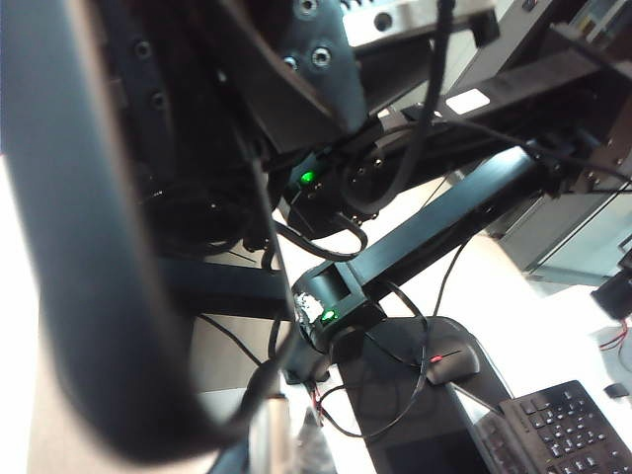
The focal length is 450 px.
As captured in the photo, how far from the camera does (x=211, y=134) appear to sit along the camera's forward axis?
118 mm

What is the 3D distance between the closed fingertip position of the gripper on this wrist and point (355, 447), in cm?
41.2

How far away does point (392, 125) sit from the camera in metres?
0.305

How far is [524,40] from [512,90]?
2.549 m

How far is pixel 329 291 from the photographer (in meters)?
0.419

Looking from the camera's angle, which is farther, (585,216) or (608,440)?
(585,216)

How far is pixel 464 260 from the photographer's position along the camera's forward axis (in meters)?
2.604

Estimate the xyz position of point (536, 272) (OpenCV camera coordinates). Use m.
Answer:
(1.376, 0.219, 2.920)

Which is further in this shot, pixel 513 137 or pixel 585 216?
pixel 585 216

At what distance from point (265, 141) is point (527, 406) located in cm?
60.9

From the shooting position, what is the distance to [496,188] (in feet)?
1.310

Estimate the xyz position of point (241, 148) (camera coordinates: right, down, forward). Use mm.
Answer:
(-22, -24, 121)

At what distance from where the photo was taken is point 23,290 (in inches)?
16.09

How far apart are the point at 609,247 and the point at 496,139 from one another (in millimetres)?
3080

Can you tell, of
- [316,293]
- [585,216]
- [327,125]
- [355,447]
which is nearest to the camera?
[327,125]

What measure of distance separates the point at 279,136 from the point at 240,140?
0.012 m

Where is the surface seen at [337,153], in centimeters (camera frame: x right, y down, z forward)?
(0.8, -5.5, 28.8)

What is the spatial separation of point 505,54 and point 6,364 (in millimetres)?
2771

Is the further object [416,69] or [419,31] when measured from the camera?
[416,69]

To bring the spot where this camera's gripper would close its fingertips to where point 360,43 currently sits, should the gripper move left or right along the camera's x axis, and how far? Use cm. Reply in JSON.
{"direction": "right", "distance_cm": 2.1}

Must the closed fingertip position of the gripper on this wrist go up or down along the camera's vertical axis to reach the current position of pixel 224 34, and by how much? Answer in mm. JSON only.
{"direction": "up", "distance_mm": 81}

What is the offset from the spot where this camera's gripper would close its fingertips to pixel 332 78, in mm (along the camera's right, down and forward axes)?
(12, -85, 36)

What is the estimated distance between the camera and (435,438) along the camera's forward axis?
51.9 centimetres

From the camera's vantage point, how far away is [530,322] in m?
0.718

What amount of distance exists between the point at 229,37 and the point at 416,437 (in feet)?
1.659

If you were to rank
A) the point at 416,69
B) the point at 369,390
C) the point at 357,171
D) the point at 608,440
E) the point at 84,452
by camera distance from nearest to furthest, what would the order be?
1. the point at 416,69
2. the point at 357,171
3. the point at 84,452
4. the point at 369,390
5. the point at 608,440

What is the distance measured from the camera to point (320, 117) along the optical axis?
12.4cm
